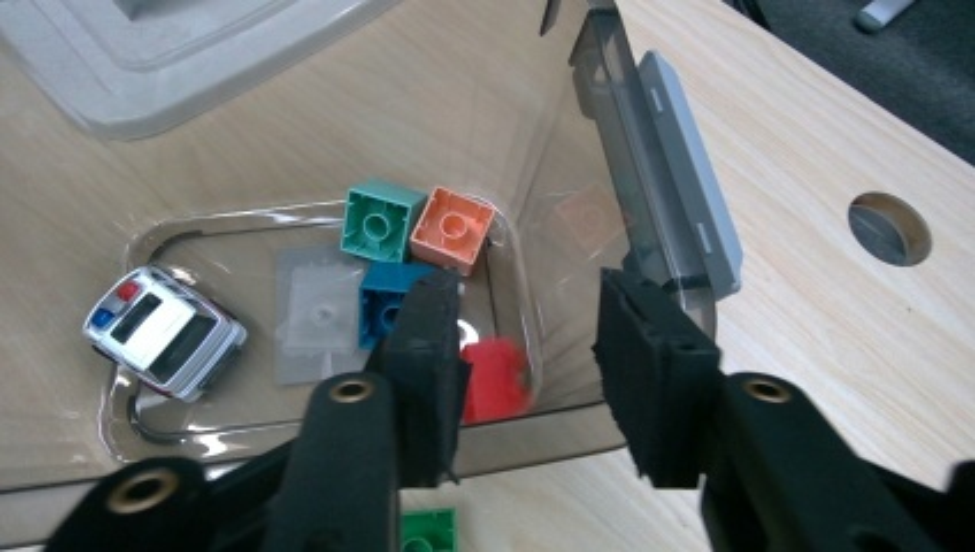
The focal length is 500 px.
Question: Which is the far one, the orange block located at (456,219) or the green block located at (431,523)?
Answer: The orange block

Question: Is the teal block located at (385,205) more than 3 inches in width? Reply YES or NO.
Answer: NO

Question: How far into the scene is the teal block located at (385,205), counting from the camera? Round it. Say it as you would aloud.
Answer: Nine inches

